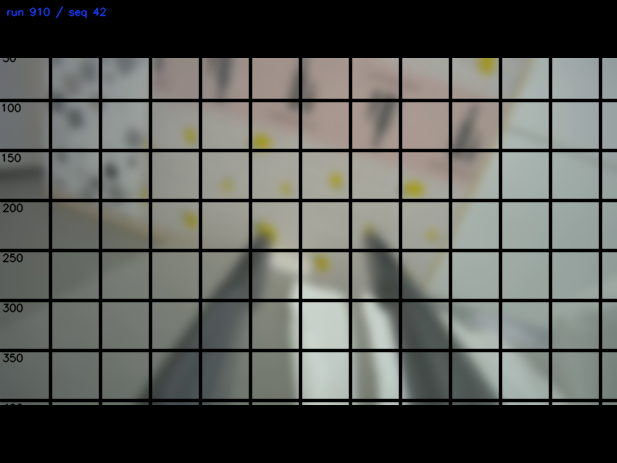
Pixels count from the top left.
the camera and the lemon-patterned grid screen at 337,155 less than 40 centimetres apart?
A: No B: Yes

A

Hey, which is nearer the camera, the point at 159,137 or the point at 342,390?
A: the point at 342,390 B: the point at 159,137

A

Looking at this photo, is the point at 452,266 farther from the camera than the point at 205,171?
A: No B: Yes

B

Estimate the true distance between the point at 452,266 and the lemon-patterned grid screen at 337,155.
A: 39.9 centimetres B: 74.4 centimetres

B

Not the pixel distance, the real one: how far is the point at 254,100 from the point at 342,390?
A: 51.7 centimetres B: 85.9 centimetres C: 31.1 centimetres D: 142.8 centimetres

B

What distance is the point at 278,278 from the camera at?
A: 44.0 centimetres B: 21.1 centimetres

A

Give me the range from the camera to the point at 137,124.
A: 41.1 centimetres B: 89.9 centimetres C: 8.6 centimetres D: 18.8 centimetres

B

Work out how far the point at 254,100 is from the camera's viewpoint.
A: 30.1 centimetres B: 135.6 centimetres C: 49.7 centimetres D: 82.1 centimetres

D

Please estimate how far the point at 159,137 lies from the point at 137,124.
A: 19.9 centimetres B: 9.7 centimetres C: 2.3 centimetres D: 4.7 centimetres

B

